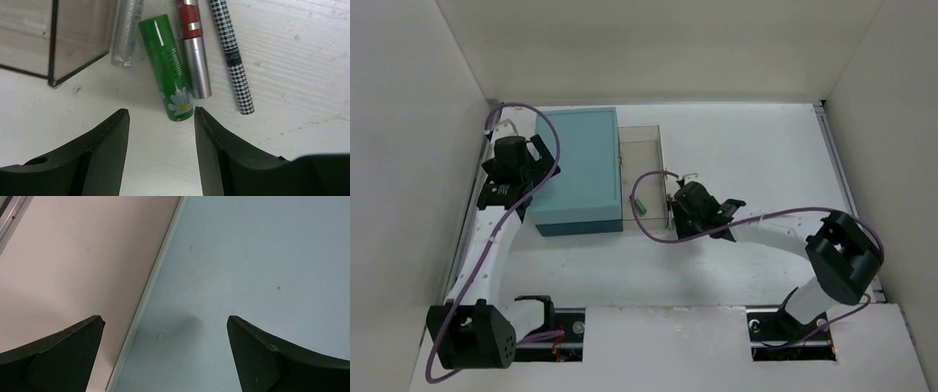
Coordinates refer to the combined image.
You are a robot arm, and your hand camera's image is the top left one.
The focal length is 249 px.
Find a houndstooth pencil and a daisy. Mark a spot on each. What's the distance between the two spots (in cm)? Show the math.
Houndstooth pencil: pixel (221, 23), depth: about 14.9 cm
Daisy: pixel (179, 102), depth: about 15.4 cm
Difference across the image: about 5.4 cm
Depth difference = 15.4 - 14.9 = 0.5 cm
Distance = sqrt(difference across the image^2 + depth difference^2) = sqrt(5.4^2 + 0.5^2) = 5.4 cm
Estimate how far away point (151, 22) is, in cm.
14.3
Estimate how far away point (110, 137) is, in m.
0.105
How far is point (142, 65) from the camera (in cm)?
16.8
